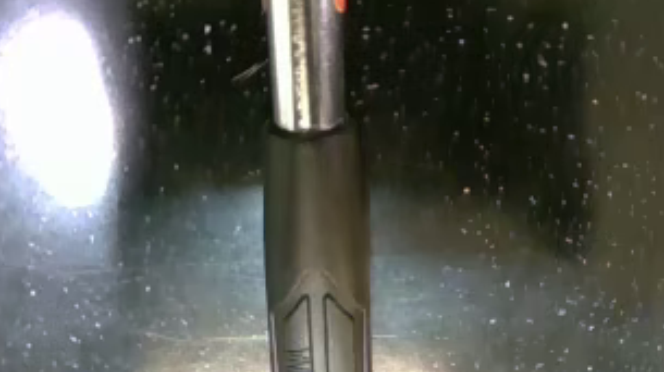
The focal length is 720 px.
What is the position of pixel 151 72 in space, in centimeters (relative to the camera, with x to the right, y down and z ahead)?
(-2.5, -1.6, 10.3)

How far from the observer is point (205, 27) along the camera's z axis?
100 mm

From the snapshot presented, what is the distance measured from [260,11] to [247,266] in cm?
4.1

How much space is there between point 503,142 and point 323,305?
36 millimetres

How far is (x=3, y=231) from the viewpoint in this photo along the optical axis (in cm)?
11.5

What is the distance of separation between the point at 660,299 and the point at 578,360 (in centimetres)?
1.8

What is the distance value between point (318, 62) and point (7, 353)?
0.078 m

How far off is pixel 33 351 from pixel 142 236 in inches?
1.24

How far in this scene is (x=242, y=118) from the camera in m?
0.106

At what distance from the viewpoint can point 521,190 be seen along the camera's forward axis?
0.109 m

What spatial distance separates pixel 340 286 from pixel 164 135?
34 millimetres

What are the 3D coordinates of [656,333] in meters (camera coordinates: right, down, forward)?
(0.056, 0.026, 0.120)

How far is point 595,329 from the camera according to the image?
12.0cm

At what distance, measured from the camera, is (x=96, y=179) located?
11.0 centimetres

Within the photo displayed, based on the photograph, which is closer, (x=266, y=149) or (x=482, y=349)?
(x=266, y=149)

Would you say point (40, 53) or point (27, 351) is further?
point (27, 351)

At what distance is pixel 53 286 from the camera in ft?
0.389

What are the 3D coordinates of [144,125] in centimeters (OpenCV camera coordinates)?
(-2.7, -0.9, 10.6)

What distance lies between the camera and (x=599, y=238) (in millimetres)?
112

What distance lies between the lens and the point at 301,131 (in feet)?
0.318
